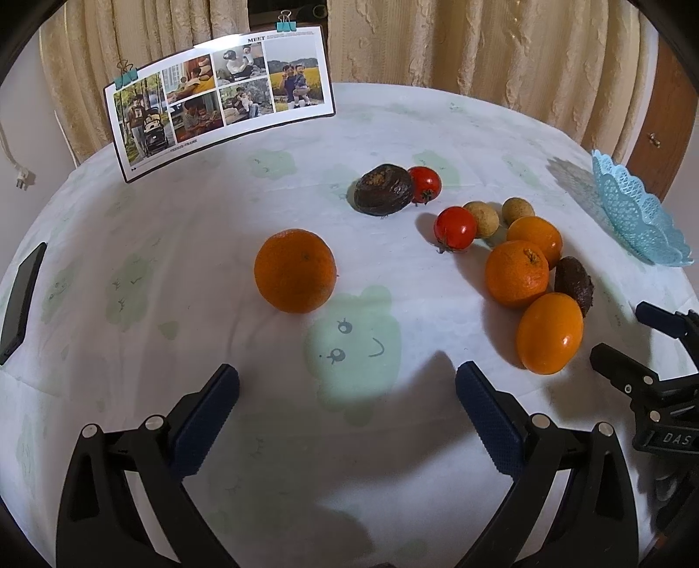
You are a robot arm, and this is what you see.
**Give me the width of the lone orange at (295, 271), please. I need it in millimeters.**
38 mm

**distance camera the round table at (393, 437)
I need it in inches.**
3.9 in

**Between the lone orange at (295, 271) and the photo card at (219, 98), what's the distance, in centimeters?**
29.2 cm

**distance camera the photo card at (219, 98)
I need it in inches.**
9.5 in

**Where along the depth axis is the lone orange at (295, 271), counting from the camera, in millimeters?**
114 mm

